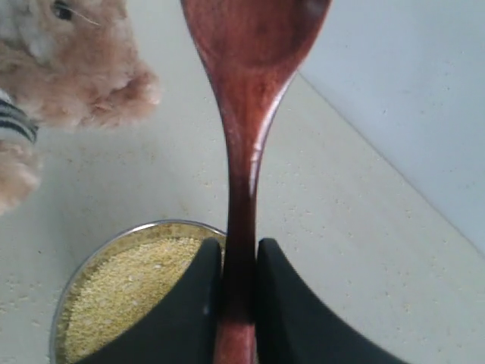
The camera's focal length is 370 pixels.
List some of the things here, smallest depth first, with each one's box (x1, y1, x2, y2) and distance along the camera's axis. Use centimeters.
1. brown plush toy: [0, 0, 159, 215], 23.0 cm
2. yellow grain: [63, 238, 201, 363], 25.7 cm
3. metal bowl: [49, 220, 225, 364], 26.5 cm

